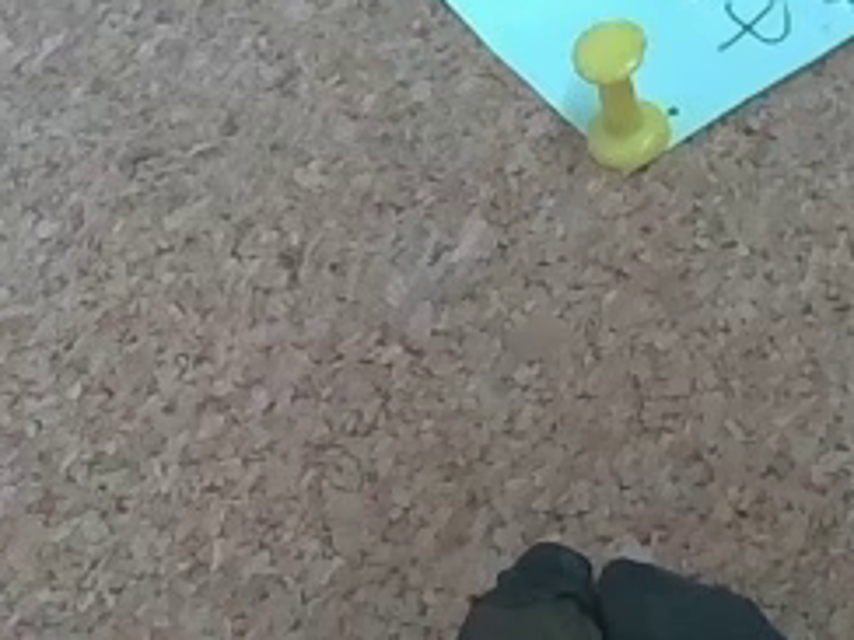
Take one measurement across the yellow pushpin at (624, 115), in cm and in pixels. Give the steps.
Actual span: about 1.4 cm
Edges: (608, 21), (634, 169)
Span in the image = sqrt((634 - 608)^2 + (169 - 21)^2) = 150 px
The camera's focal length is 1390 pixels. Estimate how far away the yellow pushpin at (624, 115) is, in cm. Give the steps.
Depth = focal length * actual span / span in the image = 1390 * 1.4 / 150 = 13.0 cm
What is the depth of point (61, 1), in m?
0.151
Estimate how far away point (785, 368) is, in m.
0.117
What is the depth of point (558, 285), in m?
0.124
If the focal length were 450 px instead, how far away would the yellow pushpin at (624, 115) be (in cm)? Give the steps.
Depth = focal length * actual span / span in the image = 450 * 1.4 / 150 = 4.2 cm
